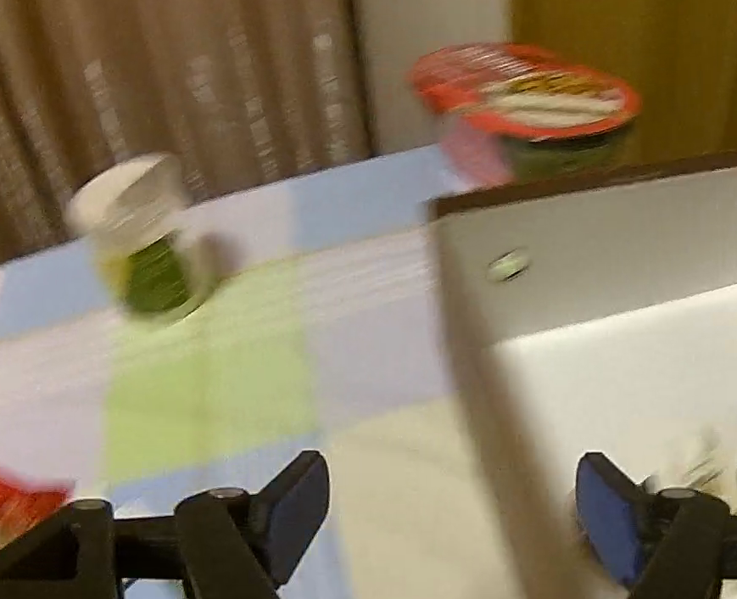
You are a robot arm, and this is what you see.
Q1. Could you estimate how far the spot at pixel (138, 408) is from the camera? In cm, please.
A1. I'd say 39.9 cm.

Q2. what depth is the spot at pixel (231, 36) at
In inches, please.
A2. That's 50.3 in.

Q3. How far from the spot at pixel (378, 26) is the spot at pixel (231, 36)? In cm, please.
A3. My estimate is 35.3 cm.

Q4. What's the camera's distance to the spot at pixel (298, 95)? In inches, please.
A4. Roughly 55.1 in from the viewpoint.

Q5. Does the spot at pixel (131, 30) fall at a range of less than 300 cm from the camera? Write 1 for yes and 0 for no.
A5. 1

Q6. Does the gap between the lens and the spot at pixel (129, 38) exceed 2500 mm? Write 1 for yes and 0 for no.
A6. 0

